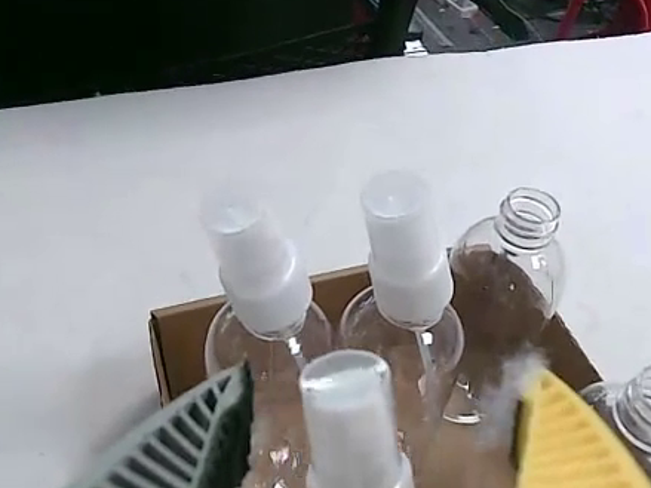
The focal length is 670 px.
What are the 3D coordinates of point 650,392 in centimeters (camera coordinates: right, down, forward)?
(8.6, 3.9, 18.1)

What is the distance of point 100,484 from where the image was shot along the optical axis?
90 millimetres

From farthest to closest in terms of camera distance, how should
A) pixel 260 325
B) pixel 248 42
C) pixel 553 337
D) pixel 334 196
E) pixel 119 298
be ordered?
pixel 248 42 > pixel 334 196 > pixel 119 298 > pixel 553 337 > pixel 260 325

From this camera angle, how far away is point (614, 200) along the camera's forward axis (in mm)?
406

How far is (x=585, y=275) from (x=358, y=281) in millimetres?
148

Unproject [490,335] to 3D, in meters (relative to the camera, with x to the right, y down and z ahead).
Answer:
(0.062, 0.035, 0.257)

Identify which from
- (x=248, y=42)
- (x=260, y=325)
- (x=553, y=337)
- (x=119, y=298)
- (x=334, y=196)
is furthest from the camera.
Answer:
(x=248, y=42)

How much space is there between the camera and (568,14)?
1.670m

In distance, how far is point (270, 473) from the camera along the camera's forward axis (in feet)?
0.875

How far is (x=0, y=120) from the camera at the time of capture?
1.383 feet

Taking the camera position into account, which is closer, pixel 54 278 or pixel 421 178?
pixel 54 278

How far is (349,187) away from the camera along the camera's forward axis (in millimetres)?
400

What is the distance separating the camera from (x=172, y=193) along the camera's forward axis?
1.271 ft

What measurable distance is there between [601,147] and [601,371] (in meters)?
0.178

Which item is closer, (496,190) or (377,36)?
(496,190)

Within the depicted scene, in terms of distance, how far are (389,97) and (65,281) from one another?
0.820 feet

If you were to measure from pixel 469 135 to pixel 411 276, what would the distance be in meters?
0.283

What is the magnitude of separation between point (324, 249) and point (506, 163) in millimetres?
140

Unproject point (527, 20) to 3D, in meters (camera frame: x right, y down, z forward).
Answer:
(0.594, -0.661, 1.996)

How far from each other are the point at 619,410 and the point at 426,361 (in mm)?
54

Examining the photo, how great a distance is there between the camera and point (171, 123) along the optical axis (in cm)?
43.2

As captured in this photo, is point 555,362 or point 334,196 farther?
point 334,196

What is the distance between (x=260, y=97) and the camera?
458 mm
